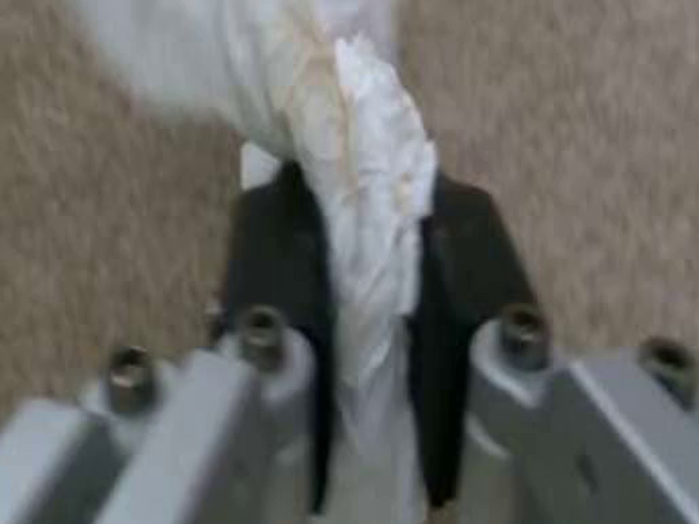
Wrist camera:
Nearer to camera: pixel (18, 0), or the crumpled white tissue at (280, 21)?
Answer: The crumpled white tissue at (280, 21)
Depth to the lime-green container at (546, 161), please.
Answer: Lime-green container not visible
